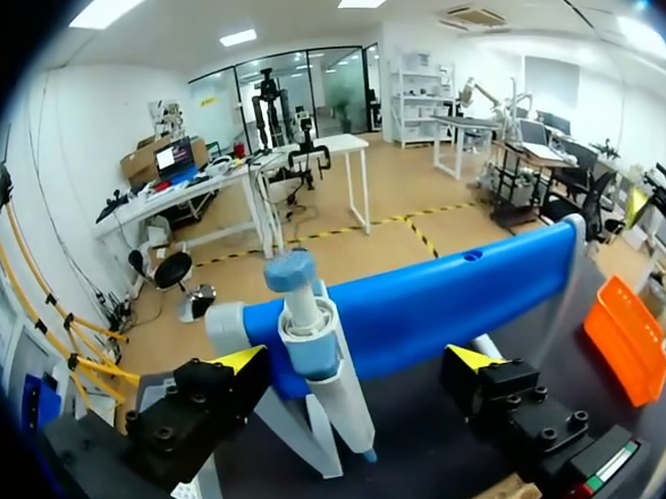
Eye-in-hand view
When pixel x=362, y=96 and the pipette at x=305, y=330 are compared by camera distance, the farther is pixel x=362, y=96.
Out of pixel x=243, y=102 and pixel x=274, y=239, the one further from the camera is pixel x=243, y=102.
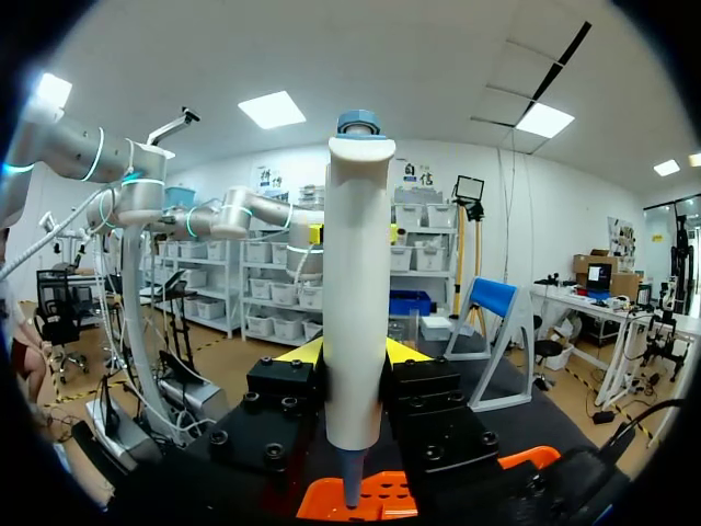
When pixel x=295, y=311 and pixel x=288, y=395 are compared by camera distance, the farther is pixel x=295, y=311.
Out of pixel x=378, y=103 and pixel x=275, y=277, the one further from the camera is pixel x=275, y=277.
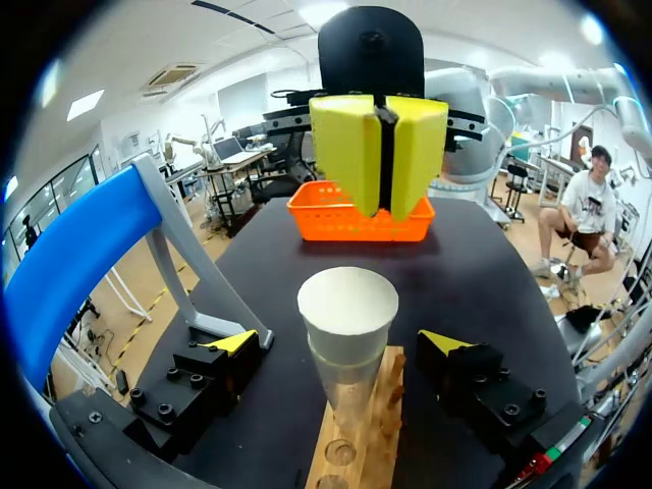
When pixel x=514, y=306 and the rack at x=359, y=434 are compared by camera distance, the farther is pixel x=514, y=306.
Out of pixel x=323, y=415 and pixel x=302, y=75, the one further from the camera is pixel x=302, y=75.
